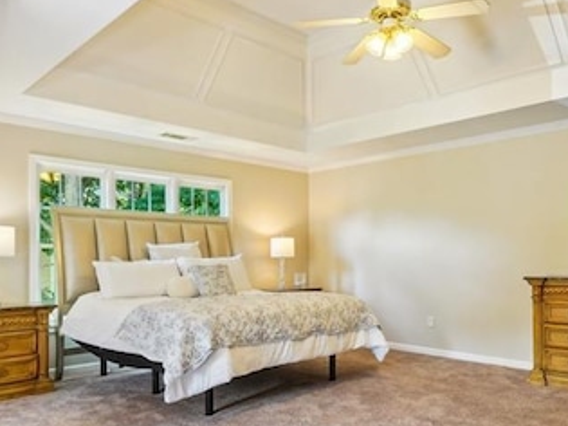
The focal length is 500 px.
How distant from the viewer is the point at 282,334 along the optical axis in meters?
3.81

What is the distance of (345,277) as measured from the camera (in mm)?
6804

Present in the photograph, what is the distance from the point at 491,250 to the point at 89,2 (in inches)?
169

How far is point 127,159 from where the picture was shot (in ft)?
18.5

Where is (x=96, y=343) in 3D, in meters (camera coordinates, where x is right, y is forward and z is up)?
(-1.55, 4.18, -1.10)

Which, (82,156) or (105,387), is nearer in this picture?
(105,387)

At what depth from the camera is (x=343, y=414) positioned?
346 centimetres

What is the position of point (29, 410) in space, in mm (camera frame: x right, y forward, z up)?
(-1880, 3697, -1477)

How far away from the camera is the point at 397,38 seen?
3543 mm

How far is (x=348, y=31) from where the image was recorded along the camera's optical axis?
515 cm

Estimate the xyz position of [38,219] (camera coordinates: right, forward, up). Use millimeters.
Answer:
(-2337, 5010, -90)

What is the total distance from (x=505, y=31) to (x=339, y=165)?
9.90 ft

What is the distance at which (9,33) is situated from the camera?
3.38 metres

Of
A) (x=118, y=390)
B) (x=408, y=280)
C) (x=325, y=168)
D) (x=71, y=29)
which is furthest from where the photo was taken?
(x=325, y=168)

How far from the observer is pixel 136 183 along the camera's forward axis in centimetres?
579

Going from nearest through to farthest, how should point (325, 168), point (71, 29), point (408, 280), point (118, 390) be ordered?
point (71, 29)
point (118, 390)
point (408, 280)
point (325, 168)

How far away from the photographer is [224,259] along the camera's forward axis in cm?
545

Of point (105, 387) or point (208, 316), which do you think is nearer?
point (208, 316)

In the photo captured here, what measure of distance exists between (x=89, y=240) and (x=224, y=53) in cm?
224

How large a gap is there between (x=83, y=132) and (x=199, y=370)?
3.06m

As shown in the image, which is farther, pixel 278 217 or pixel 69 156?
pixel 278 217

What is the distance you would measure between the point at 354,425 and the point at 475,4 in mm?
2813

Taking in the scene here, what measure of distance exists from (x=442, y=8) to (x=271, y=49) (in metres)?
2.29
